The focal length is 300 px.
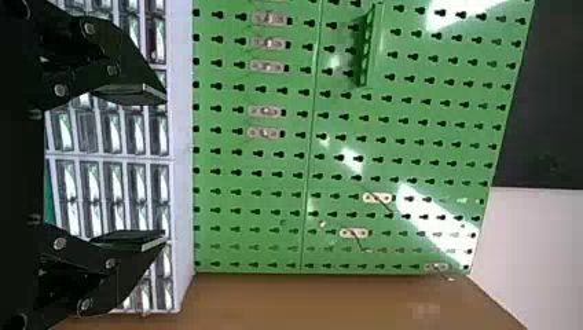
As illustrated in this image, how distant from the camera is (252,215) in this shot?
823 mm

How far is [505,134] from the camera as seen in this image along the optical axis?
3.009 feet

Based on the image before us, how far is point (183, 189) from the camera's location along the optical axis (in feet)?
2.276

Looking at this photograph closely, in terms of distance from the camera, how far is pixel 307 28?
71.5 cm

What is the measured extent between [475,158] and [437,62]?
0.292 m

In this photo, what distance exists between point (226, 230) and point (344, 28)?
0.613 metres

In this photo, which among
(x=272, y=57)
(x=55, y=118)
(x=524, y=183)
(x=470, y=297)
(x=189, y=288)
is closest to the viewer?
(x=55, y=118)

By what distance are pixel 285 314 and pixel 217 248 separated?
25.9 cm

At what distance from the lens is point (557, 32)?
841 millimetres

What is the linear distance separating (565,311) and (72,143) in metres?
1.692

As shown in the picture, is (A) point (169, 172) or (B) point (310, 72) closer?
(A) point (169, 172)

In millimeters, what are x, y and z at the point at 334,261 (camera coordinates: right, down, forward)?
(124, 280, 880)

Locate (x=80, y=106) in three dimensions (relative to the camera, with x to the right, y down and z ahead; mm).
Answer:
(-399, -115, 551)

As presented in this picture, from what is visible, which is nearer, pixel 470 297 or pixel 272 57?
pixel 272 57

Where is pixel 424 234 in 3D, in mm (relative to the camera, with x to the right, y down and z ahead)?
(391, 199, 881)

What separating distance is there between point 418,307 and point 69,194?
0.876 meters

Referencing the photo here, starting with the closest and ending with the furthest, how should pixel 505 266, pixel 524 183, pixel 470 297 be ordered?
1. pixel 470 297
2. pixel 524 183
3. pixel 505 266

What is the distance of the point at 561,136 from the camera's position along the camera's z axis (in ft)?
3.068

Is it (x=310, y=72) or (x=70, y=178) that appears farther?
(x=310, y=72)

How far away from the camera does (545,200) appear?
102.3cm

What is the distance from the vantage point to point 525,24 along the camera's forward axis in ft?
2.472

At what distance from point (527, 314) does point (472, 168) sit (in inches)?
29.15

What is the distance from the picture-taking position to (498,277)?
1.081 meters
